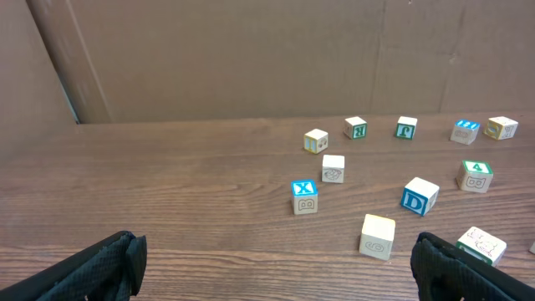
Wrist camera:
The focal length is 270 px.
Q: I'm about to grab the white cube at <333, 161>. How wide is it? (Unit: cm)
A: 2.9
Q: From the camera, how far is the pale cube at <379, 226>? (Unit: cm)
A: 27.8
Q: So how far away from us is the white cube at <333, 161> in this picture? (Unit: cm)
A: 38.7
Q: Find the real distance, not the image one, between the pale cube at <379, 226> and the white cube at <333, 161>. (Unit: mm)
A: 127
